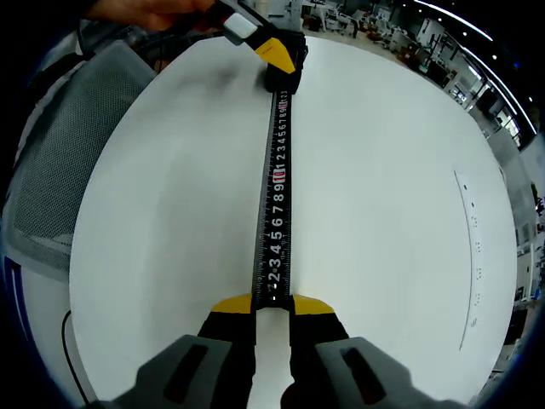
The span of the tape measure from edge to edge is 0.9 inches.
